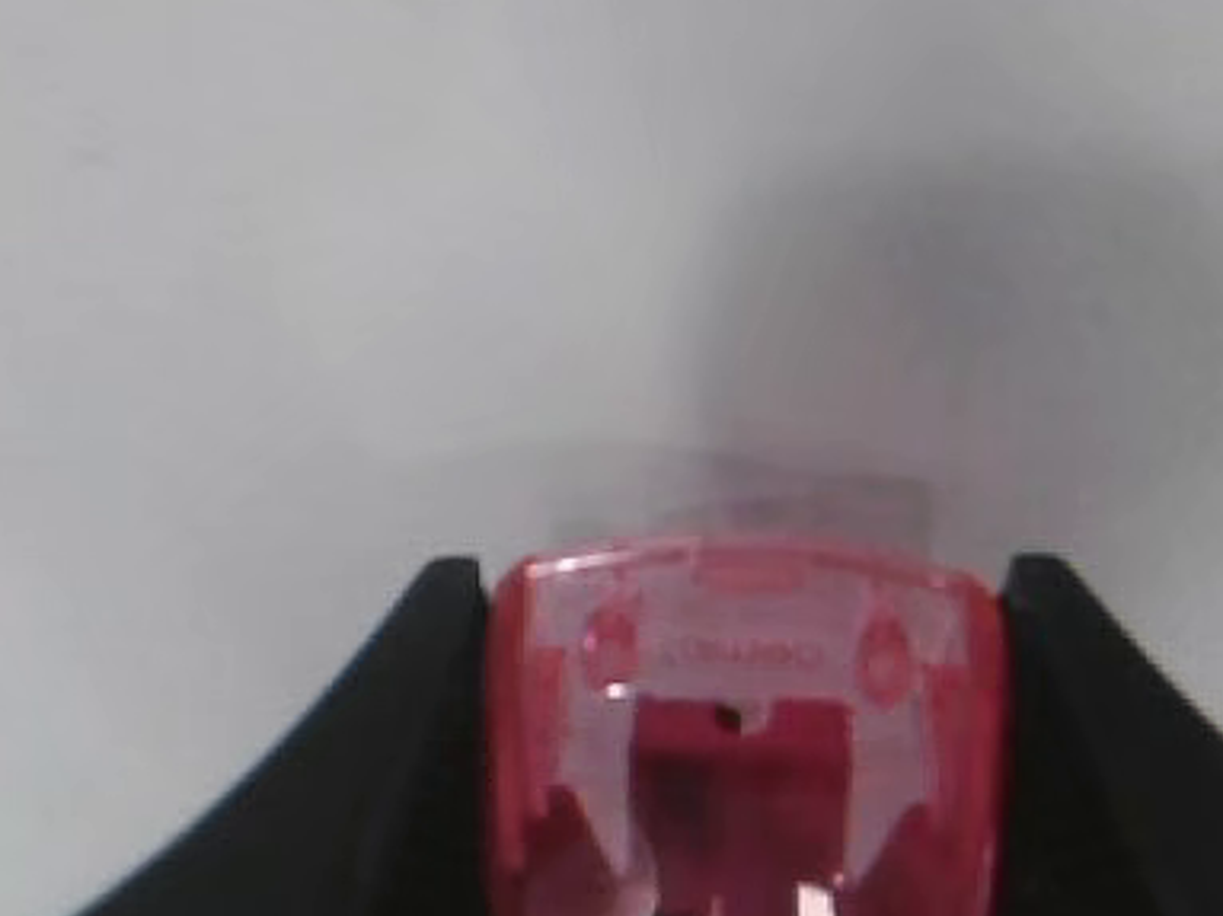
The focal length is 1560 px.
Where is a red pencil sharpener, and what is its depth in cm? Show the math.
Location: (742, 793)
Edges: (490, 817), (997, 817)
Size in pixels = 997 - 490 = 507 px
Real size ~ 3.3 cm
Depth = focal length * real size / size in pixels = 1560 * 3.3 / 507 = 10.2 cm
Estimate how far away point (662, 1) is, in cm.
12.8
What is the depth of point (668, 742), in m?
0.100
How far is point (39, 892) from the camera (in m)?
0.160
